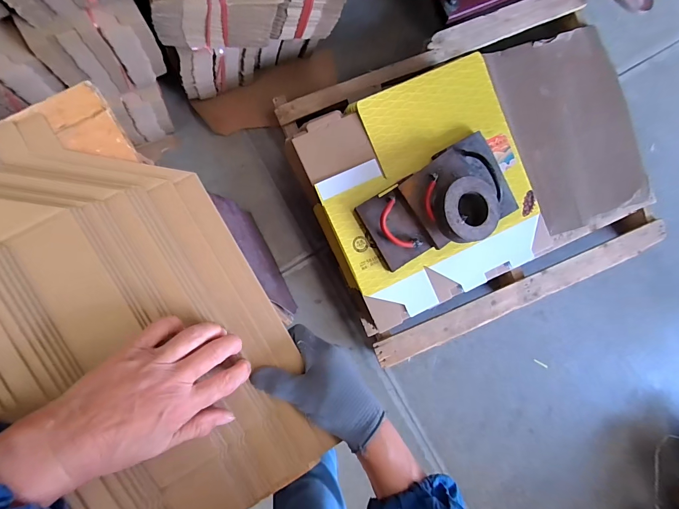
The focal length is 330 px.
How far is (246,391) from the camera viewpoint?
0.324 metres

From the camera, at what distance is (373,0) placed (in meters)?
1.109

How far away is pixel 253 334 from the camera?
0.337 meters

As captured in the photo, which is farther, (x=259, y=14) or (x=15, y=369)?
(x=259, y=14)

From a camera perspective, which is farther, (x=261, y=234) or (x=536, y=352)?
(x=536, y=352)

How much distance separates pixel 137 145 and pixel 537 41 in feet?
4.153

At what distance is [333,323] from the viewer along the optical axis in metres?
1.120

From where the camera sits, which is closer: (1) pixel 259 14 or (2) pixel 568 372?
(1) pixel 259 14

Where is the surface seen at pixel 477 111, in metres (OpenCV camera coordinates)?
(0.375, -0.388, 0.901)

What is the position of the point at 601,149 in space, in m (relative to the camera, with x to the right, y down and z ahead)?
(0.801, -0.320, 1.017)

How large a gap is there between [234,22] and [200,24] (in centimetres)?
8.6

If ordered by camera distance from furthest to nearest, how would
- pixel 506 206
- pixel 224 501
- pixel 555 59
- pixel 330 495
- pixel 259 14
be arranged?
1. pixel 555 59
2. pixel 506 206
3. pixel 259 14
4. pixel 330 495
5. pixel 224 501

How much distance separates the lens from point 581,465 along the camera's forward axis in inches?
50.54

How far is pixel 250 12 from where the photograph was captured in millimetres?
736

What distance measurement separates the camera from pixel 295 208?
108.0cm

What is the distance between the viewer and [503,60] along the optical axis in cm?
104.7

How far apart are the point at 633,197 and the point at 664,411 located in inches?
39.56

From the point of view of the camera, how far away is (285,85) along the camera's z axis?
107.2 cm

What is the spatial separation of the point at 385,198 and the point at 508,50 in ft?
2.142

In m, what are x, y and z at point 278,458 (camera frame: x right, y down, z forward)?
(-0.062, 0.204, 0.332)

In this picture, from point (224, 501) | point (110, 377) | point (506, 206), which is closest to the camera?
point (110, 377)

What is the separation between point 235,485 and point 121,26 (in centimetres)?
80.5
